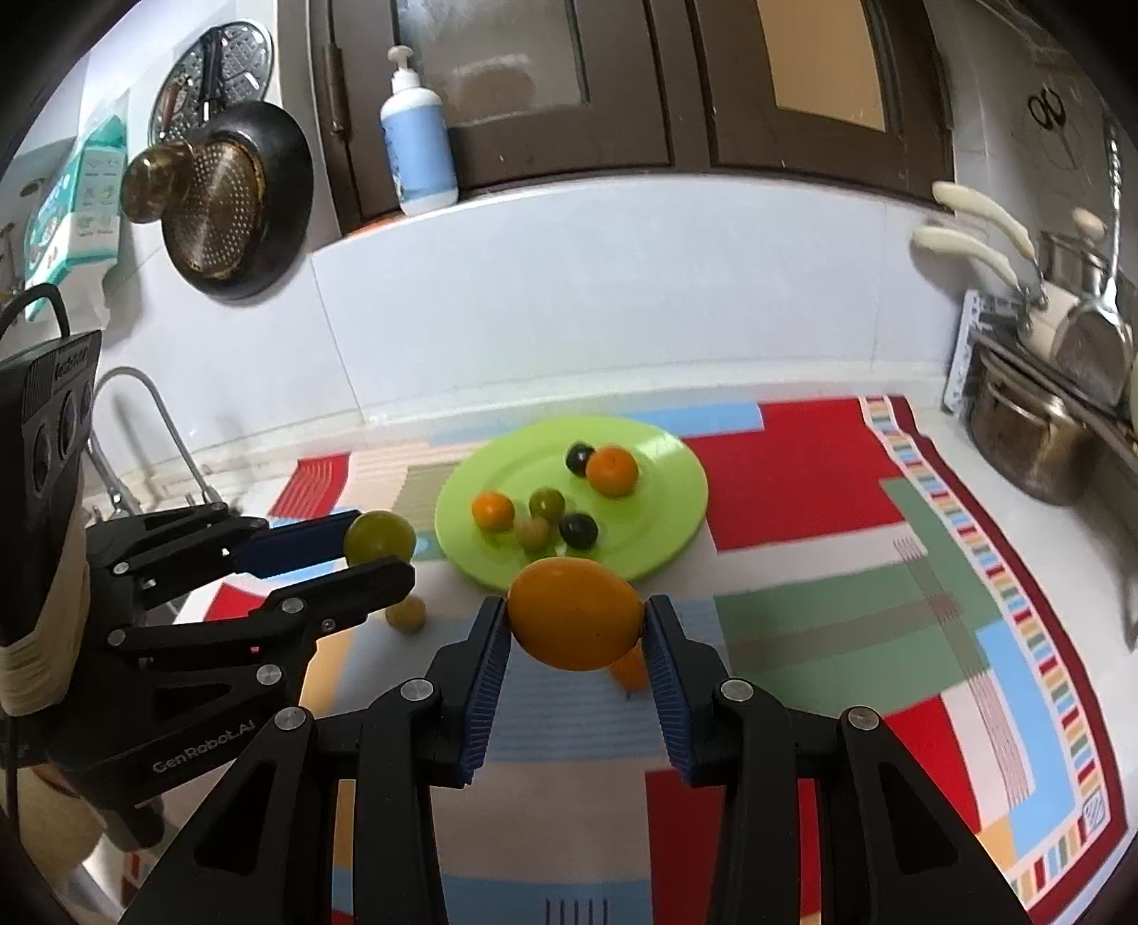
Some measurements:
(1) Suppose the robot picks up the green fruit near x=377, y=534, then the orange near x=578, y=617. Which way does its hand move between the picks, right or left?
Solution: Right.
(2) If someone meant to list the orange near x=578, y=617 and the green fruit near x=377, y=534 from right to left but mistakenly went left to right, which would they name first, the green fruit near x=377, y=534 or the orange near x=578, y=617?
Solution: The green fruit.
